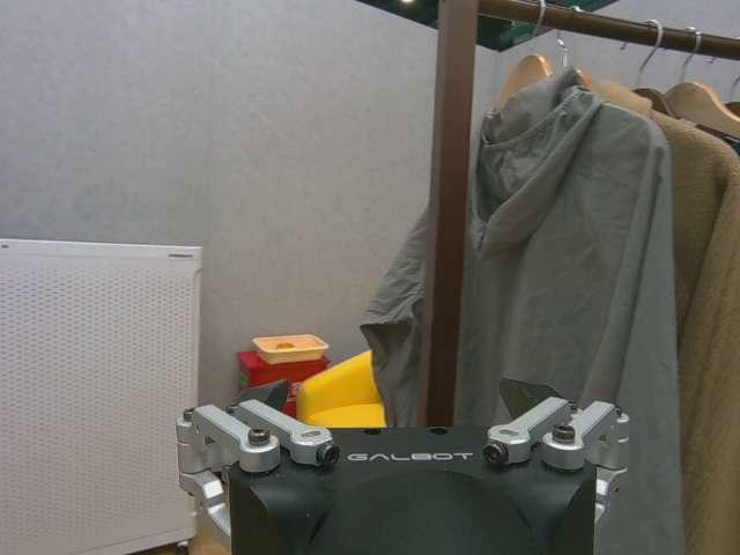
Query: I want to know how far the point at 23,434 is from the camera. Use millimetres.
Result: Somewhere near 1310 millimetres.
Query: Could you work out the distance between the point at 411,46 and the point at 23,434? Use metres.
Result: The distance is about 2.177 metres.
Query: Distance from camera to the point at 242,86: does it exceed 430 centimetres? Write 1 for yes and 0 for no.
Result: 0
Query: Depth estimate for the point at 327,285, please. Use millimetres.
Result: 2130 millimetres or so.
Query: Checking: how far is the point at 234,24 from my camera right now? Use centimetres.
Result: Maybe 179.6 centimetres.
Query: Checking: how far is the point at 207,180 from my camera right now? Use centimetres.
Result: Its depth is about 181.7 centimetres.
